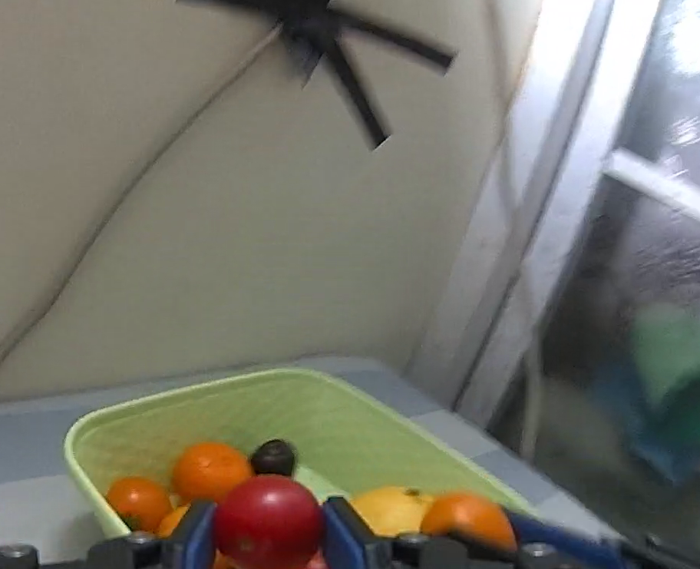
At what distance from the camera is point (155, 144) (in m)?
0.307

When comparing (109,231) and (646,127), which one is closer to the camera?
(109,231)

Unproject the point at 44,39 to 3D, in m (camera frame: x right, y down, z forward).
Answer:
(-0.145, -0.129, 0.237)

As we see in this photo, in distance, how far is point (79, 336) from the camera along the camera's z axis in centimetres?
32.1

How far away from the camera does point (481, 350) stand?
1.938 feet

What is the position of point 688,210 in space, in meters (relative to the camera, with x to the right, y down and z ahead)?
(0.311, -0.079, 0.456)

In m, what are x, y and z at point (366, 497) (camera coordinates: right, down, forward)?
(0.008, 0.089, 0.230)

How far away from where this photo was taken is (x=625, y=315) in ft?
1.645

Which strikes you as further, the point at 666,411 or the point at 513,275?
the point at 513,275

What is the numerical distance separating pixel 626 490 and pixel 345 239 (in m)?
0.368

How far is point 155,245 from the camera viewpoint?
33.5 centimetres

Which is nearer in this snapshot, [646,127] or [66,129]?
[66,129]

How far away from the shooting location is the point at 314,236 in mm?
424

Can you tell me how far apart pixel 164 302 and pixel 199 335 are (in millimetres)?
43

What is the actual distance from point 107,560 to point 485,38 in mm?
488

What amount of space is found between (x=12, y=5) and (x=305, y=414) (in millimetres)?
274

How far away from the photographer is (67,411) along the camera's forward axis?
1.018 feet

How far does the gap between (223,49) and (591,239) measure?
383 mm

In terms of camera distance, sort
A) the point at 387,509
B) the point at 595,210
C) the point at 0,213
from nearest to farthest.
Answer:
1. the point at 387,509
2. the point at 0,213
3. the point at 595,210

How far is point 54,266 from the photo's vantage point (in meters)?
0.292

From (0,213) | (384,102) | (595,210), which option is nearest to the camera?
(0,213)

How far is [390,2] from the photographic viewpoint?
1.232 feet

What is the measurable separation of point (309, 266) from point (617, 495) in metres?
0.379
